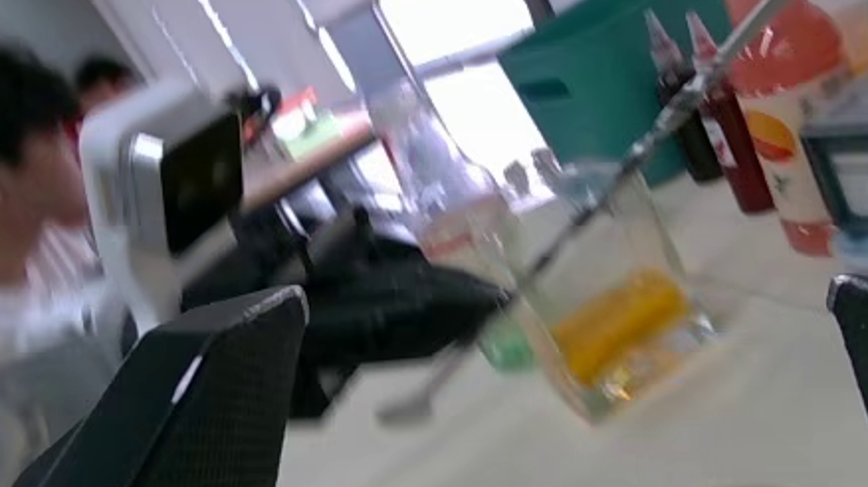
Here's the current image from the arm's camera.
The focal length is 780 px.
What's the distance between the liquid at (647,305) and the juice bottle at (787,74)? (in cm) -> 14.7
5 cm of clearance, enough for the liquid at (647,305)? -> yes
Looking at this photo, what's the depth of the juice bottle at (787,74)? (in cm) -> 41.7
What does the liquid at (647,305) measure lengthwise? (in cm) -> 7.2
